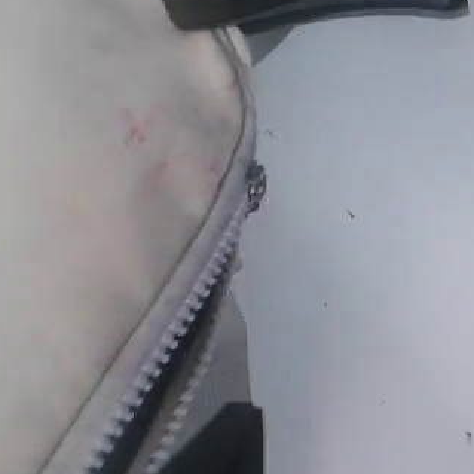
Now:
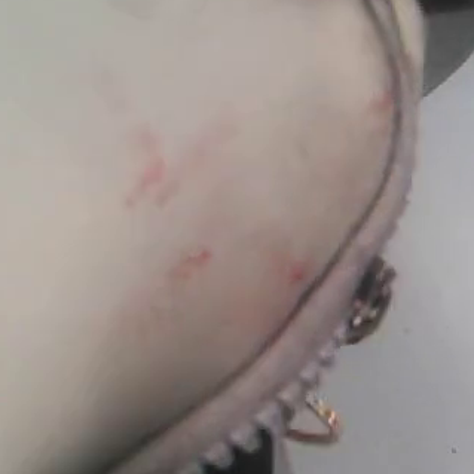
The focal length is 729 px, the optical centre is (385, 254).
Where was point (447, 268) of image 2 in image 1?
[309, 178]
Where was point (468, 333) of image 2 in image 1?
[330, 223]
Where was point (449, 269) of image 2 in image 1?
[310, 179]
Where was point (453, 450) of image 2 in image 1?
[328, 303]
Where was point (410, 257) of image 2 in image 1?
[280, 174]
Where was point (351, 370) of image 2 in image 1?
[249, 259]
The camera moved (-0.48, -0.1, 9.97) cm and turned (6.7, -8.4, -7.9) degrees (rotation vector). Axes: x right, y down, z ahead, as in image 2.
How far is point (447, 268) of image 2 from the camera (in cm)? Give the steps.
In image 1: (309, 178)
Lens distortion: small
Without the rotation = (309, 178) rotated by (-6.7, 8.4, 7.9) degrees = (421, 261)
Disparity in x = 421 - 447 = -26 px
Pixels from centre = 421 - 385 = 36 px
Depth = (focal length * move right - pixels from centre * move ahead) / disparity = (729 * (-0.48) - 36 * 9.97) / (-26) = (-349.92 - 358.92) / (-26) = -708.84 / (-26) = 27.3 cm
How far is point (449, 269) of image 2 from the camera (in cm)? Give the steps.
In image 1: (310, 179)
Lens distortion: small
Without the rotation = (310, 179) rotated by (-6.7, 8.4, 7.9) degrees = (422, 262)
Disparity in x = 422 - 449 = -27 px
Pixels from centre = 422 - 385 = 37 px
Depth = (focal length * move right - pixels from centre * move ahead) / disparity = (729 * (-0.48) - 37 * 9.97) / (-27) = (-349.92 - 368.89) / (-27) = -718.81 / (-27) = 26.6 cm
